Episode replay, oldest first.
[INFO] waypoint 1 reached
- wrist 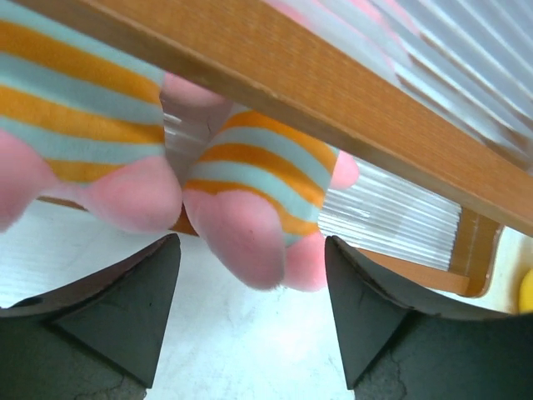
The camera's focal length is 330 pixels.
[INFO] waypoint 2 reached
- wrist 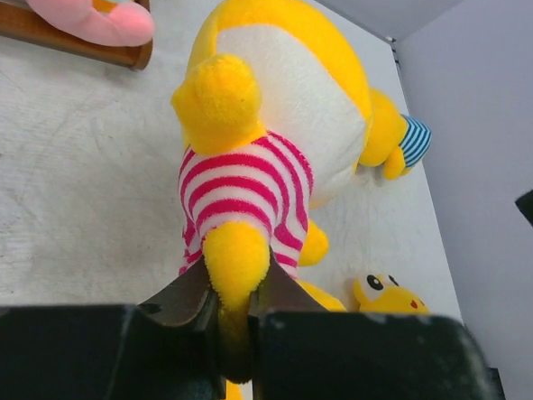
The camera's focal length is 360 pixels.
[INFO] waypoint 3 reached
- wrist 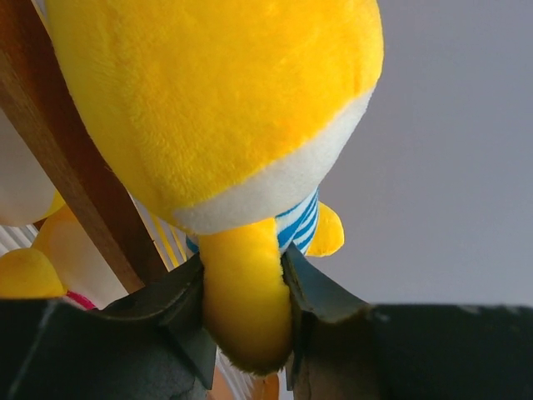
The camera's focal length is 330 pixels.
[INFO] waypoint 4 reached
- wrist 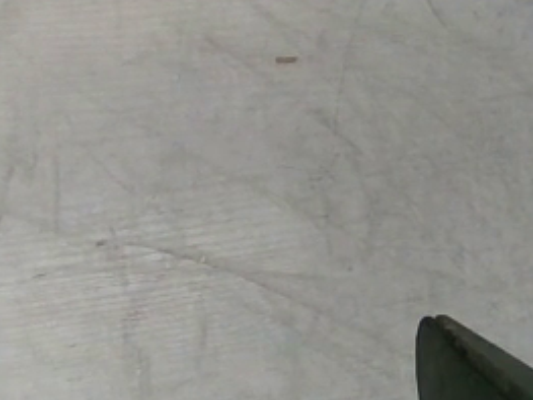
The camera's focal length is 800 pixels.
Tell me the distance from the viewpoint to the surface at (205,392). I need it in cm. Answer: 34.6
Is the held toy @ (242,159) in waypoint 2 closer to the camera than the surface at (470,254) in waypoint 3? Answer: yes
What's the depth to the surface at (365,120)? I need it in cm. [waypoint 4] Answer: 38.0
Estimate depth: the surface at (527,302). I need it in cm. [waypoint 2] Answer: 65.2
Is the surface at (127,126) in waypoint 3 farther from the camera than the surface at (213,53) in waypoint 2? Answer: no
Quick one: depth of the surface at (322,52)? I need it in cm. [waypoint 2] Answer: 15.1
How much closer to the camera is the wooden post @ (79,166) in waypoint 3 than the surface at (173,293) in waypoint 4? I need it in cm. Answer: 26.3
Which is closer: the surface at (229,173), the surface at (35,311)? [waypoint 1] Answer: surface at (35,311)
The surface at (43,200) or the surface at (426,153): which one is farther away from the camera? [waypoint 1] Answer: surface at (43,200)
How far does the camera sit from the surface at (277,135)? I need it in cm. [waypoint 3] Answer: 8.1
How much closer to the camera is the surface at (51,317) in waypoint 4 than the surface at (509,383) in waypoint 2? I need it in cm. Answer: 32.1
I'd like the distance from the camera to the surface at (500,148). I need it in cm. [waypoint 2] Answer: 69.5
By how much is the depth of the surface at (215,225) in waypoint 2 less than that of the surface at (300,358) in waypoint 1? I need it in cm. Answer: 16.7
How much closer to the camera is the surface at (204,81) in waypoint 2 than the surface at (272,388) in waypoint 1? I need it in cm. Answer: 15.5
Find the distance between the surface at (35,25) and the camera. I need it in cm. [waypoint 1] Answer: 10.1
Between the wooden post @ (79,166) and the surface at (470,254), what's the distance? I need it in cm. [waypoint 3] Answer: 44.7
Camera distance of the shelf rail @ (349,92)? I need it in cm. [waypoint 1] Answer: 7.6
